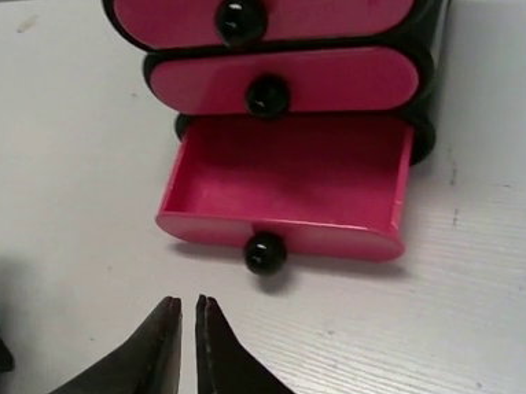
> Would you say the bottom drawer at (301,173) is left or right of the gripper?
A: right
B: left
A
> How should I move, left or right, to get my gripper in line with the round black knob?
A: right
B: left
A
> How far in front of the tool tip does the bottom drawer sit along the gripper's axis, ignoring sideways offset?
A: 224 mm
B: 439 mm
C: 114 mm
D: 58 mm
A
> How much farther forward along the approach axis is the round black knob than the fingertips?
A: 115 mm
B: 203 mm
C: 66 mm
D: 37 mm
B
